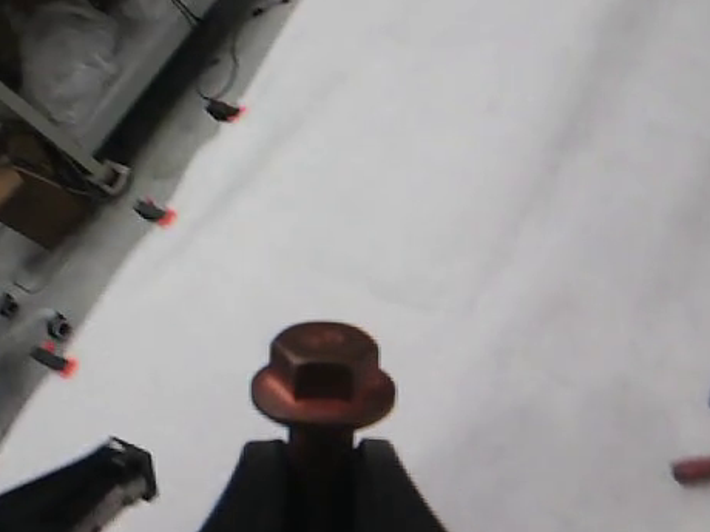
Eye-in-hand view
Question: How long would a straight line from the copper bolt near (324,377) to the point at (236,381) be? (in metres) Number only.
Answer: 0.47

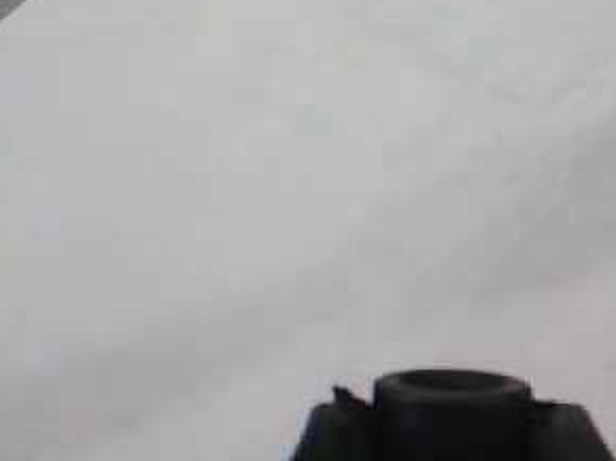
Question: How long would a straight line from the point at (597,260) to the point at (170,132) be? (in metres) Number only.
Answer: 0.26

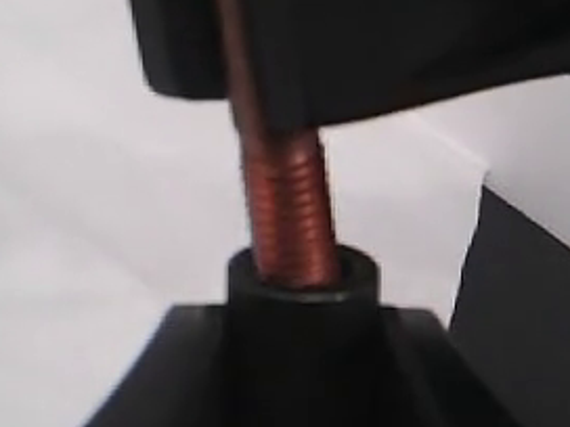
Question: How long would a straight line from the point at (543,231) to the point at (124,63) be? (in metres) Number only.
Answer: 0.34

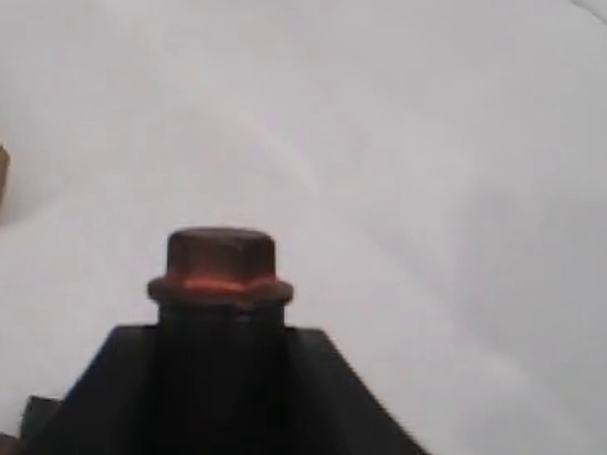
Question: How long would a straight line from the copper bolt near (218,270) to the point at (336,153) be? (in metres) Number only.
Answer: 0.36

